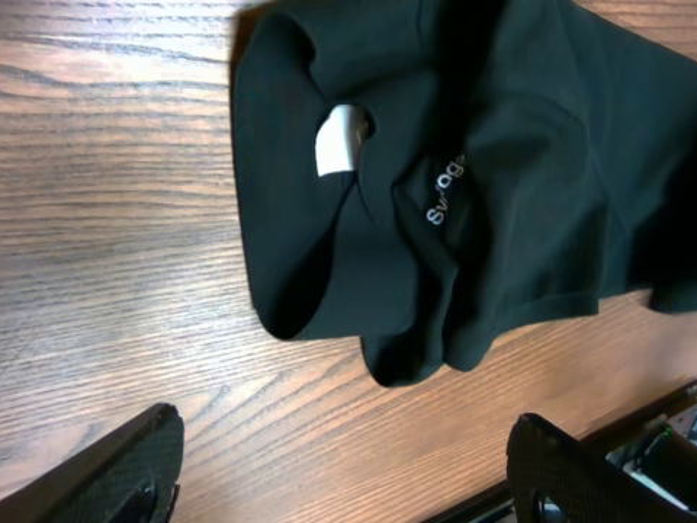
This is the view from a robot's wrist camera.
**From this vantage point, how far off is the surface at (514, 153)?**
8.8 in or so.

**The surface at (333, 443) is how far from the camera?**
Depth: 12.2 in.

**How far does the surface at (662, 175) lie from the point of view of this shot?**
14.0 in or so.

